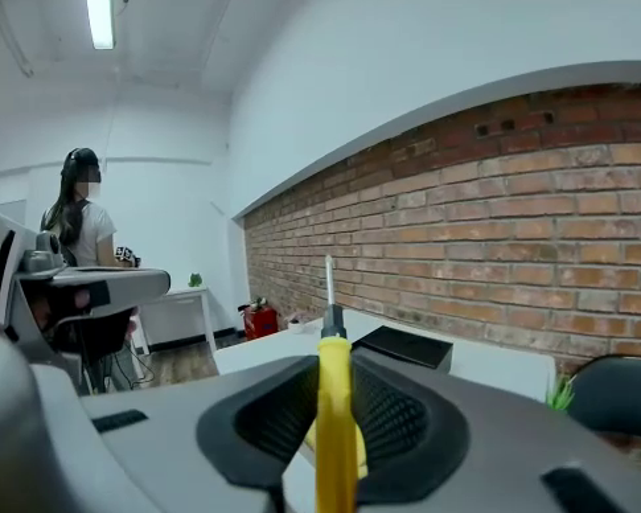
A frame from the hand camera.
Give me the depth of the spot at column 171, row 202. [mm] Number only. 1906
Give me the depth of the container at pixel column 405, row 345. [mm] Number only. 402
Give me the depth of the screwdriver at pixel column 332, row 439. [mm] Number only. 85
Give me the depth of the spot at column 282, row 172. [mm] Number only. 1058
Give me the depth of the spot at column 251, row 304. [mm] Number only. 1741
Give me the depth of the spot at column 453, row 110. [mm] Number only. 409
